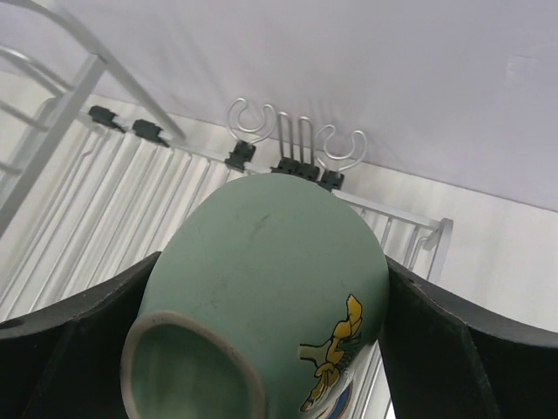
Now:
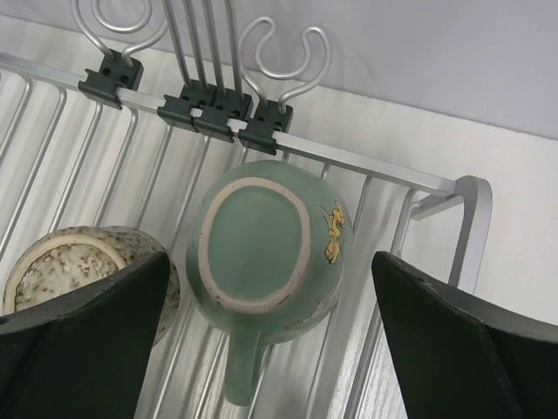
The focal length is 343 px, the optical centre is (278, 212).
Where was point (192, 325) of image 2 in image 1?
hidden
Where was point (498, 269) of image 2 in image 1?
[487, 290]
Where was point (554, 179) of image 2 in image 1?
[530, 229]
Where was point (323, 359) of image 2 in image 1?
hidden
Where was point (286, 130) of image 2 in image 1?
[340, 188]
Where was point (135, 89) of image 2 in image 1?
[253, 162]
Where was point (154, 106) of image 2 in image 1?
[264, 172]
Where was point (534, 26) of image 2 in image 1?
[481, 137]
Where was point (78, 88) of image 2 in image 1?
[224, 162]
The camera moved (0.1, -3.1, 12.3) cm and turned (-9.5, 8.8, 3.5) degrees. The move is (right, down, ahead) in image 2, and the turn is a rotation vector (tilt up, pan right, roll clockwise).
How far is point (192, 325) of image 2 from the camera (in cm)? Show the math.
Same point in image 1: hidden, so can't triangulate
Depth ≈ 22.6 cm
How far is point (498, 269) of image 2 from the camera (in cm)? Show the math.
Same point in image 1: (487, 290)
Lens distortion: small
Corrected for the turn = (487, 290) rotated by (9.5, -8.8, -3.5) degrees = (419, 218)
Disparity in x = 419 − 498 = -79 px
Pixels from centre = 419 − 278 = 141 px
Depth = (focal length × move right − pixels from centre × move ahead) / disparity = (343 × 0.1 − 141 × 12.3) / (-79) = (34.3 − 1734.3) / (-79) = -1700 / (-79) = 21.5 cm
